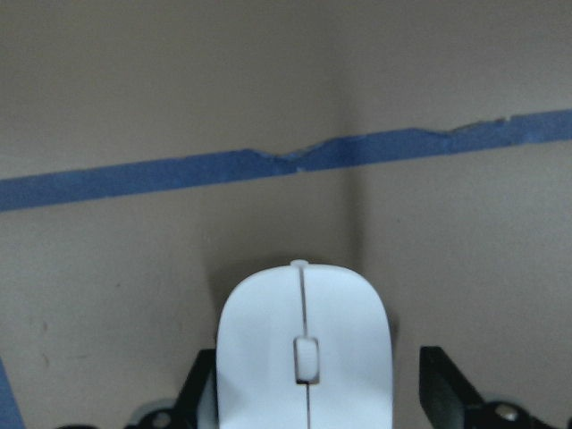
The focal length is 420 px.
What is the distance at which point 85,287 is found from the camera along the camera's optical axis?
14.2 cm

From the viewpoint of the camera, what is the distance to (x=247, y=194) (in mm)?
138

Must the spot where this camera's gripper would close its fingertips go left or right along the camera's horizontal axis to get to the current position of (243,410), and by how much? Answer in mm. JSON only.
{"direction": "left", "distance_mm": 26}

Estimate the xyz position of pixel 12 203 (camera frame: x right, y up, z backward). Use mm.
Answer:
(-88, 4, -132)

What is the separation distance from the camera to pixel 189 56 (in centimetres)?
12.5

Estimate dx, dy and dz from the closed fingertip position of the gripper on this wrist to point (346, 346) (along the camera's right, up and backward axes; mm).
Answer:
(7, 15, 26)

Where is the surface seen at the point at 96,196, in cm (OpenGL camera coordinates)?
(-6.2, 0.6, -13.4)

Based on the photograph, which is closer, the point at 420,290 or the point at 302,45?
the point at 302,45

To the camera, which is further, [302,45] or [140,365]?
[140,365]

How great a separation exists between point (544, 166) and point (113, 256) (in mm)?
151

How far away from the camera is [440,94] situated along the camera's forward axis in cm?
13.4

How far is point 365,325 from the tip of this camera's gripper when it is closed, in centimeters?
3.5

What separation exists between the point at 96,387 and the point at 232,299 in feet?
0.222

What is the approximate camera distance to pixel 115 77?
0.409ft

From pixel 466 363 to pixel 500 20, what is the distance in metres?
0.124

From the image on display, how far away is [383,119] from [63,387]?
0.488 feet

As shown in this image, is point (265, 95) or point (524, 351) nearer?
point (265, 95)

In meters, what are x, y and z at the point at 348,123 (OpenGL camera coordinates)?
(0.019, 0.029, -0.134)

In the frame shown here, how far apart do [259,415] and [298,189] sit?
0.246 ft

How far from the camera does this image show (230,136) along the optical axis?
5.20 inches

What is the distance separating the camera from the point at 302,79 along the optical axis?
0.424 feet

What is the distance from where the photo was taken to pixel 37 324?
14.4 cm

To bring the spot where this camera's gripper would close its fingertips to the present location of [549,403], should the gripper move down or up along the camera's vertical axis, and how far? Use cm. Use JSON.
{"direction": "down", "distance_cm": 2.2}

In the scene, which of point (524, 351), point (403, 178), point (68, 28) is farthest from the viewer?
point (524, 351)

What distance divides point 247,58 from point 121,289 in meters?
0.087

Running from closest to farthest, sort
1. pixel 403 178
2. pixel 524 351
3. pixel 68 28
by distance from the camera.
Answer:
pixel 68 28 → pixel 403 178 → pixel 524 351

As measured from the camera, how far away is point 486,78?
13.4 cm
